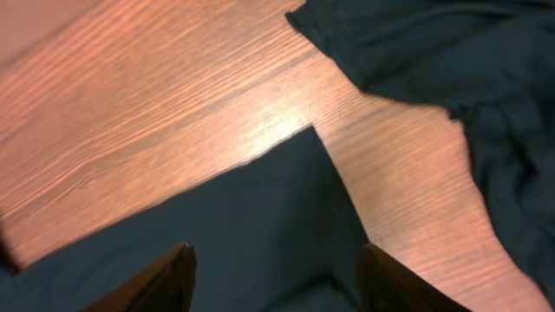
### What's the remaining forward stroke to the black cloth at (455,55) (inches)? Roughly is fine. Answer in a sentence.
The black cloth at (455,55) is 8 in ahead.

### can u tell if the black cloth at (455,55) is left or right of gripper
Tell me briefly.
Right, judging by the image.

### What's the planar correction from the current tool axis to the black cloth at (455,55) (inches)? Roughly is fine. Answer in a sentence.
The gripper should go 6 in to the right and 2 in up.

